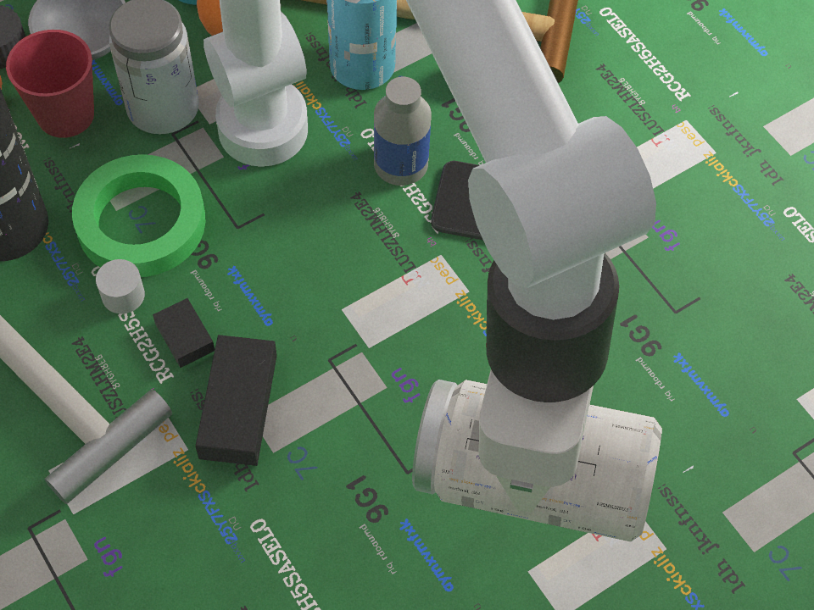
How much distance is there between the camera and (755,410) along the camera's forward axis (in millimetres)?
1154

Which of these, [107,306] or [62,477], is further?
[107,306]

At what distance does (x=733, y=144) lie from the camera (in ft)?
4.221

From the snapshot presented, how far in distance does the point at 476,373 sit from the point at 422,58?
1.116 feet

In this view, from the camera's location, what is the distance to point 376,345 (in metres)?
1.176

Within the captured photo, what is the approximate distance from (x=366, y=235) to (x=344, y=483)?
237 millimetres

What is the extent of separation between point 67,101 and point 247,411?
0.333 metres

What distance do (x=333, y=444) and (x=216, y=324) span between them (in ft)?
0.494

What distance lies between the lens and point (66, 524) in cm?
109.2

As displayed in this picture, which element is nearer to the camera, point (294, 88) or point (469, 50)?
point (469, 50)

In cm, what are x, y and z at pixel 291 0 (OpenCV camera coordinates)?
(-11.4, -30.0, 136.0)

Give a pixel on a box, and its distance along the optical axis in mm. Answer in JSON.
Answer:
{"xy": [236, 400], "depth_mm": 1116}

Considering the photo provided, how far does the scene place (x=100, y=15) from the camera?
1338mm

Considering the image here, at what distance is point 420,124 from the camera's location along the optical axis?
1191 millimetres

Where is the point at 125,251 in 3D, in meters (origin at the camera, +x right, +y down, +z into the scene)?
(-0.243, -0.046, 1.188)

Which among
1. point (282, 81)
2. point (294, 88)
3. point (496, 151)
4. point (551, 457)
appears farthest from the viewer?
point (294, 88)

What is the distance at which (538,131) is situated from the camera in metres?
0.653

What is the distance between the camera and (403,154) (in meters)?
1.213
